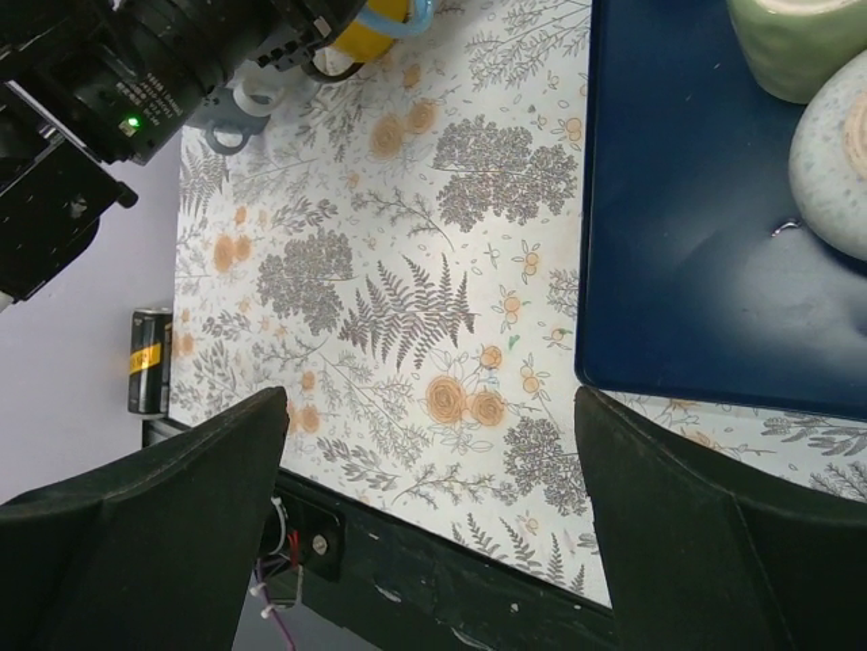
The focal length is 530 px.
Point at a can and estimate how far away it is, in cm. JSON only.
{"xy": [152, 322], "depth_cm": 70.8}
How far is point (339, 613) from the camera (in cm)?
52.0
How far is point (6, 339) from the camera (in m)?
0.621
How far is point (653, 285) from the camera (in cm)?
33.4
